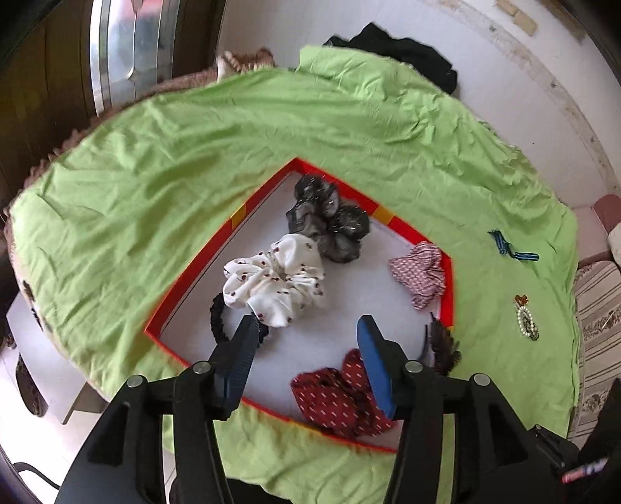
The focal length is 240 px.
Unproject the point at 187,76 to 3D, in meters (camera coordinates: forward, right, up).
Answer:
(0.425, -0.318, 0.480)

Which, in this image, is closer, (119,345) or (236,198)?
(119,345)

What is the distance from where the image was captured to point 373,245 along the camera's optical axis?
0.285 m

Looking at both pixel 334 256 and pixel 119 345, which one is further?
pixel 334 256

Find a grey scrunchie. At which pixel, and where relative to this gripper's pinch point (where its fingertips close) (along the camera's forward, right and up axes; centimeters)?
(330, 225), offset (9.7, 2.1, 6.7)

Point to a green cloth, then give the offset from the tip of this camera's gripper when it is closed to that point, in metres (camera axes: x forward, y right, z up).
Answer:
[155,155], offset (0.104, -0.193, 0.165)

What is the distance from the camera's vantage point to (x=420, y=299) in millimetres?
245

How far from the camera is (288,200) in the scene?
0.909 ft

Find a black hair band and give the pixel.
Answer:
(217, 318)

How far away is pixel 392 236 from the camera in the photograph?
307 mm

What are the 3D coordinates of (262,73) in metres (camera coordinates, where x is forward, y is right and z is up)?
(0.419, -0.107, 0.430)

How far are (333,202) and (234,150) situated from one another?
0.168 m

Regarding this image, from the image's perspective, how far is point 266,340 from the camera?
189 mm

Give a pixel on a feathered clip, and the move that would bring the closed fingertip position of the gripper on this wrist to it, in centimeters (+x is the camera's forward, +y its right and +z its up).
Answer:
(443, 345), offset (6.9, 13.3, -5.1)

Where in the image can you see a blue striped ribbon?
(527, 256)

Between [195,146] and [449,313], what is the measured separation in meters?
0.387

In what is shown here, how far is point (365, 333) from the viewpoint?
0.101 m

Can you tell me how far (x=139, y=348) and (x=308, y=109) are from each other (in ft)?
1.594

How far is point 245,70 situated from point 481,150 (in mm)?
638

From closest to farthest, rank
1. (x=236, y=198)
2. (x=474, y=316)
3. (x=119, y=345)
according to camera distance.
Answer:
(x=119, y=345) → (x=236, y=198) → (x=474, y=316)

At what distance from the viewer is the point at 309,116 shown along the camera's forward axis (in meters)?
0.414

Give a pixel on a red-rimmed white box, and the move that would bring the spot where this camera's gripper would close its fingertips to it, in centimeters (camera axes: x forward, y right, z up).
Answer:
(194, 268), offset (5.3, -9.5, 2.8)

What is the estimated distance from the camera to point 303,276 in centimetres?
19.0
